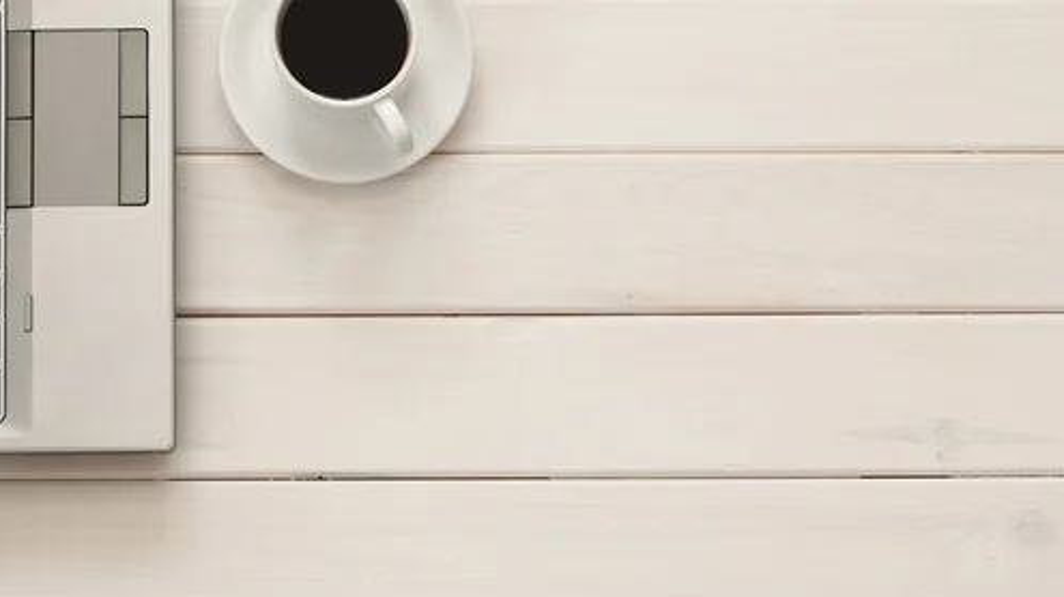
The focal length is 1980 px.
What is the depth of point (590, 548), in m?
0.868
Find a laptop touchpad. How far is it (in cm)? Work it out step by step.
Position in the image: (82, 119)
Opposite edges: (80, 205), (87, 31)
Size in pixels = √((87 − 80)² + (205 − 31)²) = 174 px
True size ≈ 7.5 cm
Depth = focal length × true size ÷ size in pixels = 1980 × 7.5 ÷ 174 = 85.3 cm
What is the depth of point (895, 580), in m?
0.871
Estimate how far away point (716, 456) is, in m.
0.870
